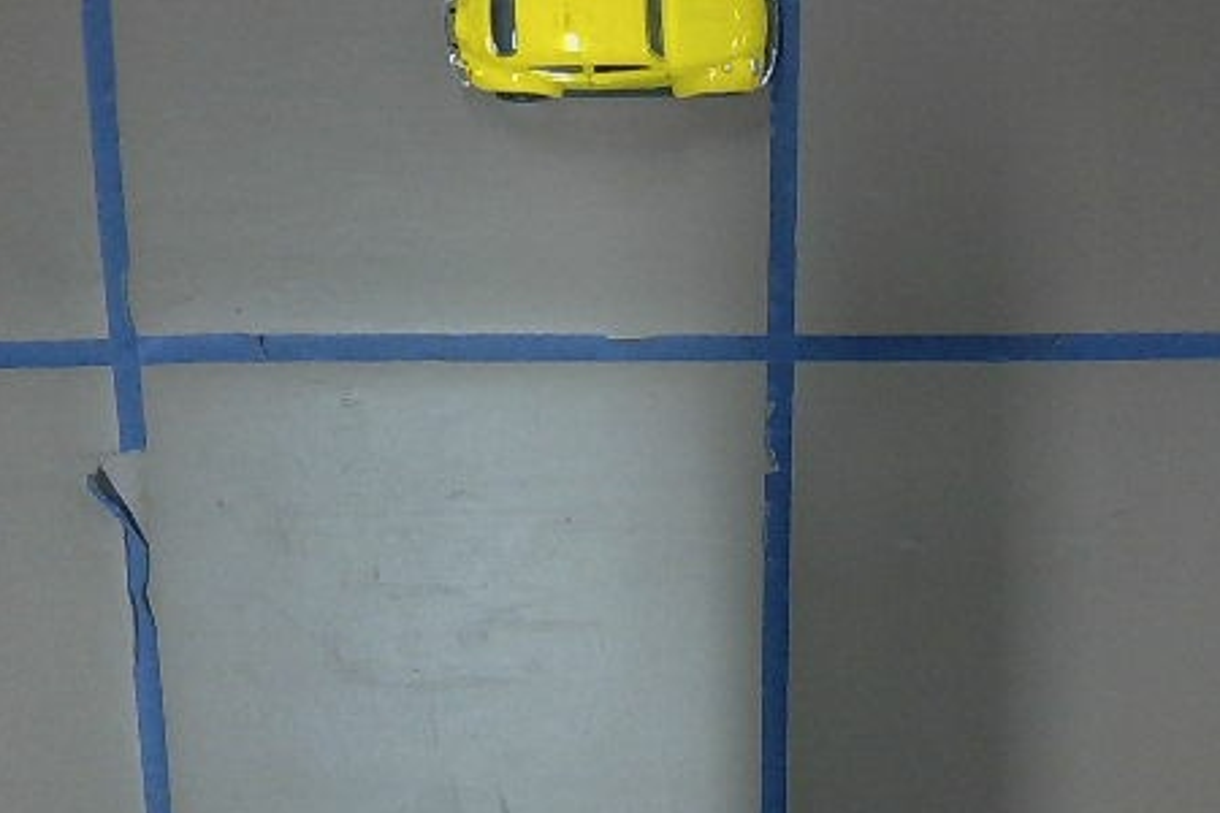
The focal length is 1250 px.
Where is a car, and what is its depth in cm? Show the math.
Position in the image: (549, 25)
Edges: (445, 26), (776, 21)
Span in pixels = sqrt((776 - 445)^2 + (26 - 21)^2) = 331 px
Physical span ≈ 11.3 cm
Depth = focal length * physical span / span in pixels = 1250 * 11.3 / 331 = 42.7 cm
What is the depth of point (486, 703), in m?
0.486
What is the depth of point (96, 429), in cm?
46.7
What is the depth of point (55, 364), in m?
0.462
